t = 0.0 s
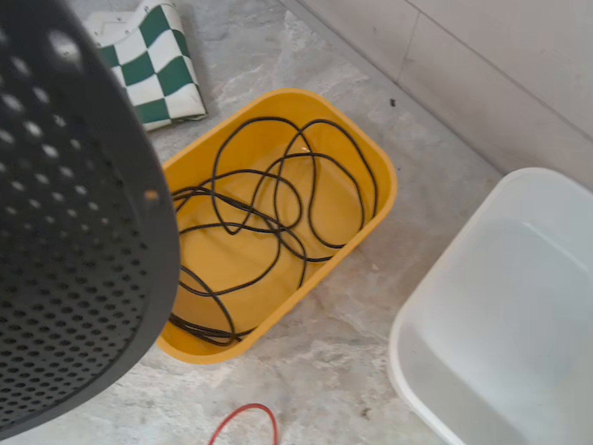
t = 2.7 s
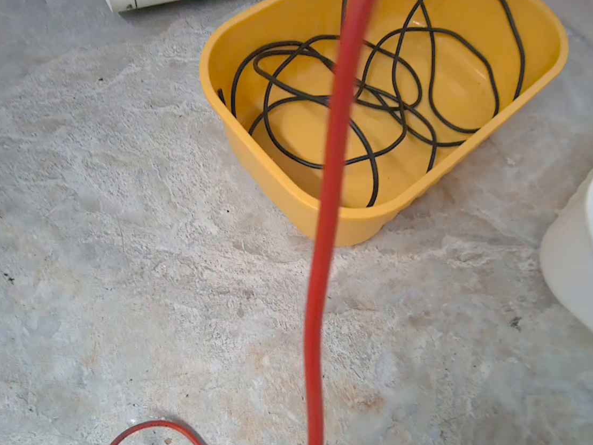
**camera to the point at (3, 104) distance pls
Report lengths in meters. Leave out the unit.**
0.305

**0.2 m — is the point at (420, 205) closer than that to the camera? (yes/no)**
No.

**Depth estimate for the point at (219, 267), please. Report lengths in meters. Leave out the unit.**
0.249

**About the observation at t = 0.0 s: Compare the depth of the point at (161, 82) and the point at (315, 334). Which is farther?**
point at (161, 82)

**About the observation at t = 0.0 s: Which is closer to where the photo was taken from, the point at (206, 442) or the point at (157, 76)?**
point at (206, 442)

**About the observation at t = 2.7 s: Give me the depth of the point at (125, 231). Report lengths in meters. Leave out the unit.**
0.259

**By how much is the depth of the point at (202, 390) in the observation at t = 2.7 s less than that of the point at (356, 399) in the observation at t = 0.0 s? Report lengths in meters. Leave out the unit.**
0.085

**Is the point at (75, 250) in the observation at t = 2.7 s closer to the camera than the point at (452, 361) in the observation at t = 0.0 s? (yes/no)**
Yes.

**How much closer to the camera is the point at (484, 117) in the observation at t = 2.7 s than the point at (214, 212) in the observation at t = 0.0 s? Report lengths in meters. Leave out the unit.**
0.066

